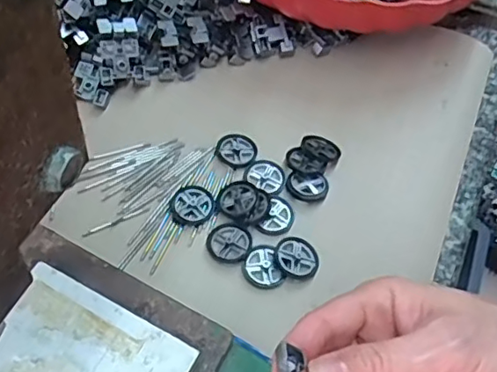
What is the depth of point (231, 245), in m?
0.358
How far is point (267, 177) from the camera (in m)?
0.388
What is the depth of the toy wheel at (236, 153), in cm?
40.1
